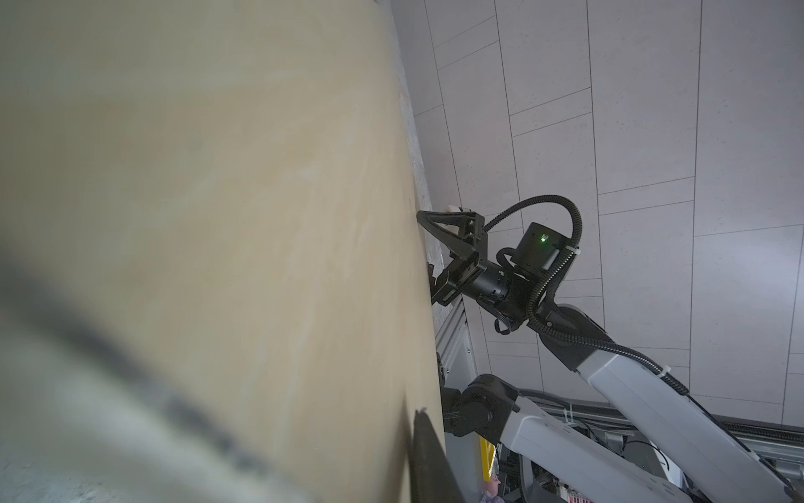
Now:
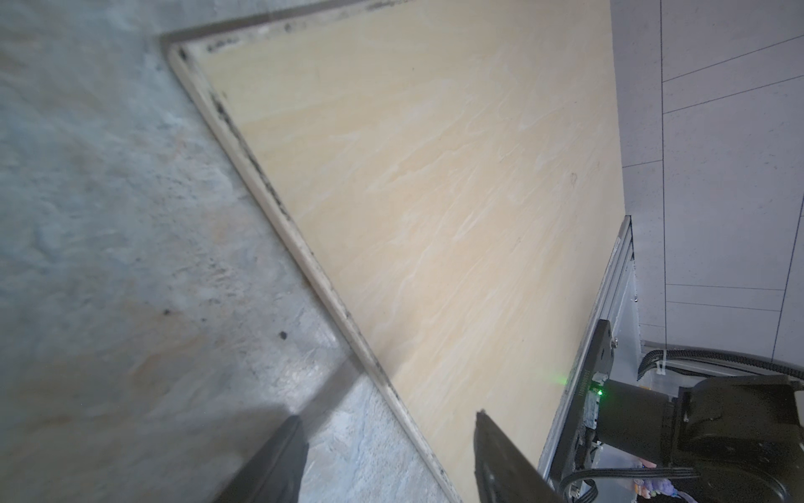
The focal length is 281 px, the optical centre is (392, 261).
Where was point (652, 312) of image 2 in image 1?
[479, 358]
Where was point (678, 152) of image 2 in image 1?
hidden
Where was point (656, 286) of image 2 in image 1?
[479, 338]
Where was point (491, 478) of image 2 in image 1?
on the gripper
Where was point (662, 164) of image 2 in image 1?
hidden
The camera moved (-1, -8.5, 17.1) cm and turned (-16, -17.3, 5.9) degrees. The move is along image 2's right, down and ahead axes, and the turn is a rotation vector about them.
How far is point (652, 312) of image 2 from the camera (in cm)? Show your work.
Same point in image 1: (479, 358)
Lens distortion: small
With the camera's turn undone = (479, 358) rotated by (16, 17.3, -5.9) degrees = (584, 269)
Disparity in x = 584 - 652 = -68 px
Pixels from centre = 584 - 392 = 192 px
Depth = (focal length * move right - pixels from centre * move ahead) / disparity = (281 * (-1) - 192 * 17.1) / (-68) = (-281 - 3283.2) / (-68) = -3564.2 / (-68) = 52.4 cm
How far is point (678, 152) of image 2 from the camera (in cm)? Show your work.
Same point in image 1: hidden, so can't triangulate
Depth by eye ≈ 38.1 cm
